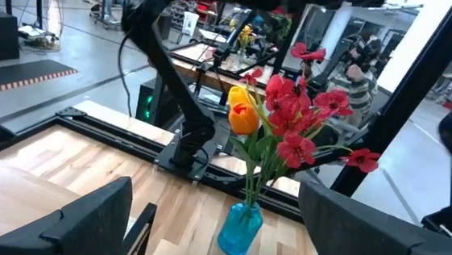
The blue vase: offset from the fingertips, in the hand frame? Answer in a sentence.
Your fingertips get to the blue vase if you move the hand 7.2 cm to the right, 24.5 cm down and 29.3 cm forward.
